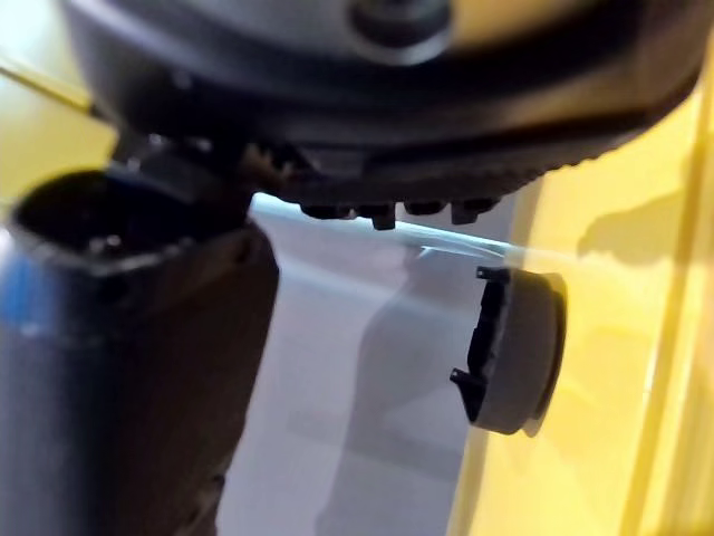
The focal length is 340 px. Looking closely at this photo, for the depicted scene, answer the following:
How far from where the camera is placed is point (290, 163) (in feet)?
0.20

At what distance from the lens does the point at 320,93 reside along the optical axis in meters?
0.05

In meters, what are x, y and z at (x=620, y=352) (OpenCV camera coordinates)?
(0.115, 0.035, 0.152)

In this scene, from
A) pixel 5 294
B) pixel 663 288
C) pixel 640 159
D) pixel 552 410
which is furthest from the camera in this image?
pixel 552 410

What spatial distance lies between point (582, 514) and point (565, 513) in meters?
0.02

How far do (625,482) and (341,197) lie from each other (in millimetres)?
150

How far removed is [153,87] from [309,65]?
0.02 meters

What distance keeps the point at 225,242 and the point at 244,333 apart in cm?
2.0

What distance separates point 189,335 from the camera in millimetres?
55

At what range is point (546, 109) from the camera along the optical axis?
2.00 inches

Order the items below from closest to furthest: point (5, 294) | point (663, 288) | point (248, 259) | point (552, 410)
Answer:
point (5, 294) < point (248, 259) < point (663, 288) < point (552, 410)

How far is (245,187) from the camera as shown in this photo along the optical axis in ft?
0.20

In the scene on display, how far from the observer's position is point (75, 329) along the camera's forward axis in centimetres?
4.1

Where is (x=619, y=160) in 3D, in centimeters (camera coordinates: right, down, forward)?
(14.2, -6.3, 18.6)

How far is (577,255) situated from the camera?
0.23 meters

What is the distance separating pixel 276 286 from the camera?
0.07 meters

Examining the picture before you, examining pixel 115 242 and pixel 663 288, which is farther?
pixel 663 288

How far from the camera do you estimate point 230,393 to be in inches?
2.62

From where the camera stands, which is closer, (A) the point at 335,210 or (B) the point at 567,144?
(B) the point at 567,144

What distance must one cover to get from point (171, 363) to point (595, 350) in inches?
7.70

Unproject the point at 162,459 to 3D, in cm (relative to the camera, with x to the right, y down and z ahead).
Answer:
(-3.4, 3.1, 5.7)

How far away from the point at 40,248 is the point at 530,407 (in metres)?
0.24

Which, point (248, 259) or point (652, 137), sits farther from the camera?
point (652, 137)
